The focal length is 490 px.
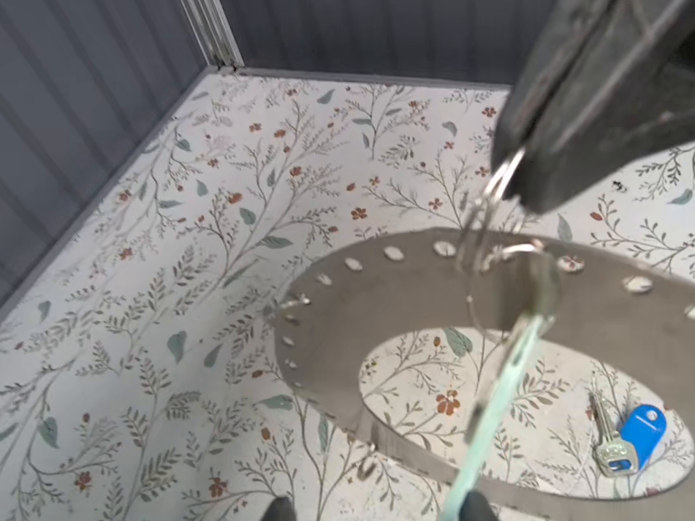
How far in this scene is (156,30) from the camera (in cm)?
68.6

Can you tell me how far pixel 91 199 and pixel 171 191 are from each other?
13.1cm

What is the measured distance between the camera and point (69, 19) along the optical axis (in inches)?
22.61

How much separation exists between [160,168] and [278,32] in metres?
0.273

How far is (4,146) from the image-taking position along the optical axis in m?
0.538

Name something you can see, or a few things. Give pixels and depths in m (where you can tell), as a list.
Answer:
- mint-tagged key (496,408)
- blue-tagged key (633,433): 0.324 m

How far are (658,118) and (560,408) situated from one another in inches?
12.02

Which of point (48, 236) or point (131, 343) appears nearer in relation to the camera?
point (131, 343)

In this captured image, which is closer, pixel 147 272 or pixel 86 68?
pixel 147 272

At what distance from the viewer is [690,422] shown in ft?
0.362

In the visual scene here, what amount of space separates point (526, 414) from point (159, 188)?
18.48 inches

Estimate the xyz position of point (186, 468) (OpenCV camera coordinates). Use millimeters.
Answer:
(-122, 149, 393)

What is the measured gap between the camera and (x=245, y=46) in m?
0.781

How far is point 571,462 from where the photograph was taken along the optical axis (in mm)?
334

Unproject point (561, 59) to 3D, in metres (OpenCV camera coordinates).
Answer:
(0.032, -0.028, 0.071)

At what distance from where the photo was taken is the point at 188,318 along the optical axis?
47.6 centimetres

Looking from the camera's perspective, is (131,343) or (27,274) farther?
(27,274)

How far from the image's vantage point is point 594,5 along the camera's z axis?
70 mm
